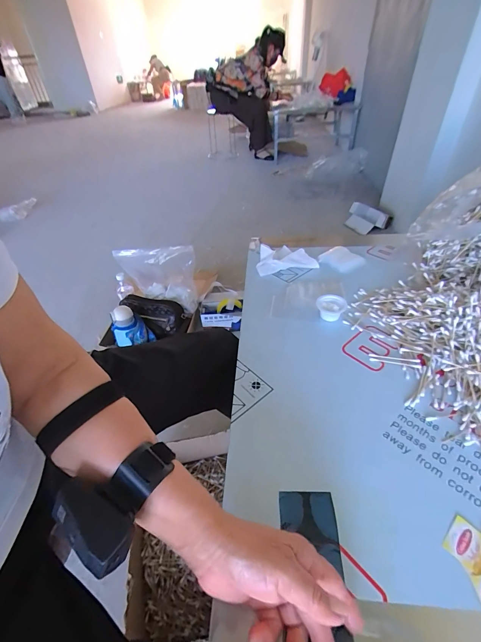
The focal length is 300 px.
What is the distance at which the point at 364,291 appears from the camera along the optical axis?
1.983ft

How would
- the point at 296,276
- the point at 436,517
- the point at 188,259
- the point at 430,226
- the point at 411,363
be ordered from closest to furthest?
the point at 436,517 → the point at 411,363 → the point at 430,226 → the point at 296,276 → the point at 188,259

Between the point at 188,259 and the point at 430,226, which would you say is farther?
the point at 188,259

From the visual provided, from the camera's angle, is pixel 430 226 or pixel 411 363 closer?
pixel 411 363

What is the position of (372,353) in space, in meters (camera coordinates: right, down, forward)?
(0.217, 0.053, 0.492)

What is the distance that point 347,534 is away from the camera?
315 mm

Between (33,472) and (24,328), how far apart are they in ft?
0.47

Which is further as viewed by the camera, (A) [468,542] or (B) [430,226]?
(B) [430,226]

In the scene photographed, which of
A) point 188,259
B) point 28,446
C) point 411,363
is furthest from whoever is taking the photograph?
point 188,259

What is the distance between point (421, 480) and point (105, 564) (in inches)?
13.19

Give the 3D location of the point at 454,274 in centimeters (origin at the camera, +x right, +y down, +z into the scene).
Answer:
(40.1, -8.7, 55.9)

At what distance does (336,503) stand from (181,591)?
448 mm

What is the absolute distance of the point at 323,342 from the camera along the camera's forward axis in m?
0.52

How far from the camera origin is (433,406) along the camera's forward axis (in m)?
0.41

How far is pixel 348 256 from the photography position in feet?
2.33

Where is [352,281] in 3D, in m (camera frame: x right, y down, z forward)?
(0.235, -0.084, 0.631)

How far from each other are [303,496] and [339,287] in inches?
16.04

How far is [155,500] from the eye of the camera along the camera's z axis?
0.25 m

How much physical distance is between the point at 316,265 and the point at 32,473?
60.9 centimetres

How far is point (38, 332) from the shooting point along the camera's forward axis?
0.833 feet

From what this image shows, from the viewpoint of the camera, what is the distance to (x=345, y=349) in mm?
502

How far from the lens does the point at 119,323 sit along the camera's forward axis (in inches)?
39.97

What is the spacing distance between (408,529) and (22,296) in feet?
1.42
